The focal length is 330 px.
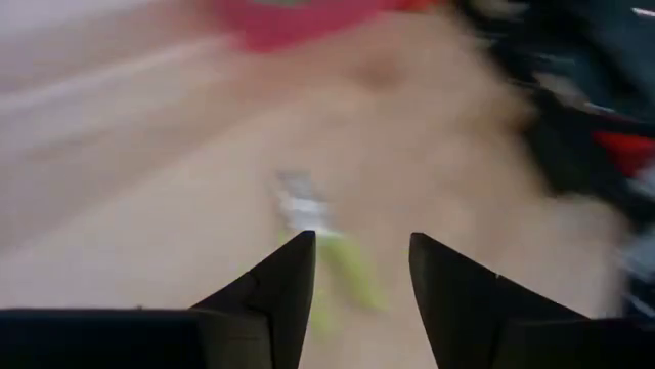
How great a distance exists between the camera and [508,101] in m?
0.56

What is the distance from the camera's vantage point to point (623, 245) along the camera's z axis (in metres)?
0.54

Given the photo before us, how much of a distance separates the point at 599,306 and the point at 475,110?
1.076 feet

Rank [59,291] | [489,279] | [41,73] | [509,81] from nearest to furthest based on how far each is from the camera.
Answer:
[489,279]
[59,291]
[41,73]
[509,81]

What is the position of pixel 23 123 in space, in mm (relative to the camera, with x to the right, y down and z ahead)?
(-208, -43, 221)

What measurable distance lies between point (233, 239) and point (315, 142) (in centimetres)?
12.9

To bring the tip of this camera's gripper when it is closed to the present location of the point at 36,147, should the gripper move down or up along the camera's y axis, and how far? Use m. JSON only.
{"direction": "up", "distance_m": 0.046}

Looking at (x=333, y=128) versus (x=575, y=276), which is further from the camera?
(x=575, y=276)

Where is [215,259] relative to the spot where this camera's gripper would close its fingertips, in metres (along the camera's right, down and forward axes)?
(-0.096, 0.034, 0.137)

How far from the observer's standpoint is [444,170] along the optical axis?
412 mm

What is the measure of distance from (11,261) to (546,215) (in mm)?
582

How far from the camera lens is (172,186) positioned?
0.827 feet

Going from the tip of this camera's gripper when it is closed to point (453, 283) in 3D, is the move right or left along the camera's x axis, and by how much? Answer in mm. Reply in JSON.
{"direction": "right", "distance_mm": 17}

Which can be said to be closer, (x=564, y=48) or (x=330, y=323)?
(x=330, y=323)

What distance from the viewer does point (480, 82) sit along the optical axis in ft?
1.79

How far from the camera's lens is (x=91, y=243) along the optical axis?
0.702 ft

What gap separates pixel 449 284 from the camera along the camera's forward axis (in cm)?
7.6

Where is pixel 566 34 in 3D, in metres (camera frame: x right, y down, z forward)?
(0.368, -0.239, 0.511)

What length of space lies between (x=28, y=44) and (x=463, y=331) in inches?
13.11

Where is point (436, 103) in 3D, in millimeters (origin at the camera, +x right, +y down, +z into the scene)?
(148, -119, 462)

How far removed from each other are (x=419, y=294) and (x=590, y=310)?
0.50 m

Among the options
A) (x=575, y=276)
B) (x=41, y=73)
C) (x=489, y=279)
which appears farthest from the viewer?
(x=575, y=276)

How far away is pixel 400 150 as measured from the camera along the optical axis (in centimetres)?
38.8

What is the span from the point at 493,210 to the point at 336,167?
23.2 centimetres

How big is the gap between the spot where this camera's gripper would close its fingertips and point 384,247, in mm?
222

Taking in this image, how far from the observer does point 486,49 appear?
0.57 metres

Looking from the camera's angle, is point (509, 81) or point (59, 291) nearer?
point (59, 291)
